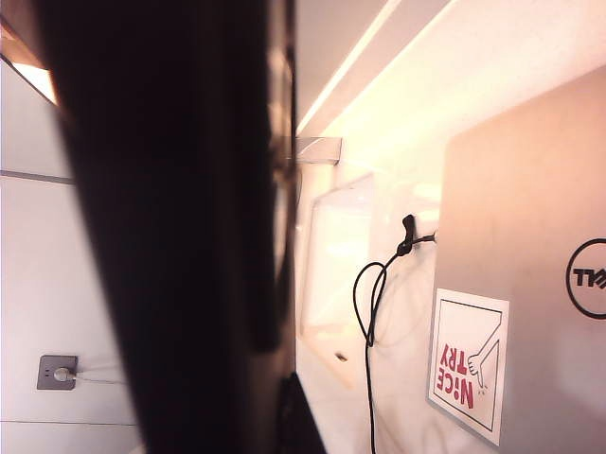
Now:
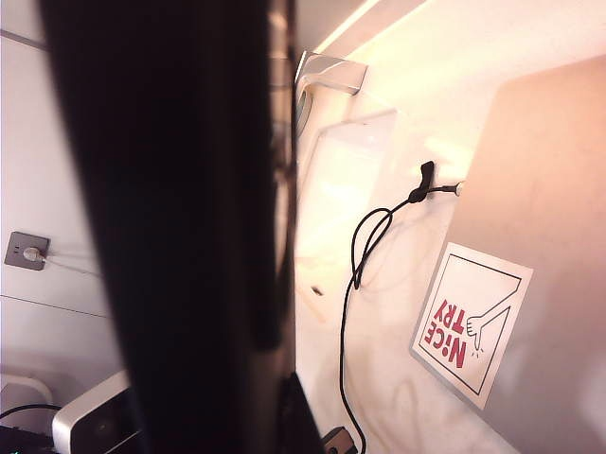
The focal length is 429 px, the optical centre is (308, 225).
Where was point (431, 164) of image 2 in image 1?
[410, 217]
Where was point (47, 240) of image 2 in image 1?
[75, 358]
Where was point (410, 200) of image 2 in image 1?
[399, 253]
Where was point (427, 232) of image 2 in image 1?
[421, 281]
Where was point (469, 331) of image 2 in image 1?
[471, 370]
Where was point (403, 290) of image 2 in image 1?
[412, 341]
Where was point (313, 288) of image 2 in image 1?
[337, 354]
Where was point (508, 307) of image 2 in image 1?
[497, 341]
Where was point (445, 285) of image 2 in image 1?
[443, 330]
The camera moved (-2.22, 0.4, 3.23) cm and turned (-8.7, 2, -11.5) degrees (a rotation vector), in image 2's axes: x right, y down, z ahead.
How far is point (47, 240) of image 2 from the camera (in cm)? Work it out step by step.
Match in image 1: (75, 358)
Lens distortion: small
Without the rotation = (75, 358) rotated by (8.7, -2, 11.5) degrees = (46, 242)
Shift in y = 242 − 240 = 2 px, too small to triangulate
Estimated depth ≈ 109.3 cm
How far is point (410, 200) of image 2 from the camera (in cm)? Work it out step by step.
Match in image 1: (399, 253)
Lens distortion: small
Without the rotation = (399, 253) rotated by (8.7, -2, 11.5) degrees = (383, 204)
Shift in x = 383 − 410 = -27 px
Pixels from centre = 383 − 308 = 75 px
Depth = (focal length × move right − pixels from centre × move ahead) / shift = (429 × (-2.22) − 75 × 3.23) / (-27) = (-952.38 − 242.25) / (-27) = -1194.63 / (-27) = 44.2 cm
